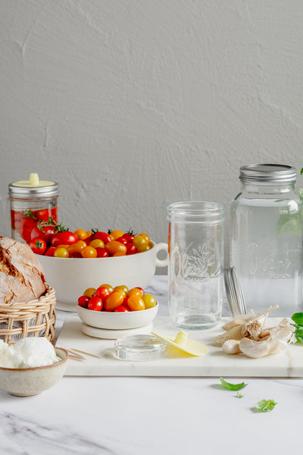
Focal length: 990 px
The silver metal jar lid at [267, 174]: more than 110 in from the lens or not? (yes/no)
no
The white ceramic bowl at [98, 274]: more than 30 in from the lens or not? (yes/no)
yes
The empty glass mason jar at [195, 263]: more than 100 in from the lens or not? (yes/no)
no
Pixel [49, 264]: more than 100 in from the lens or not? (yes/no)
no
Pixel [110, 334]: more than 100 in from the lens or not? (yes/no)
no
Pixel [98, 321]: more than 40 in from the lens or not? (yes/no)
yes
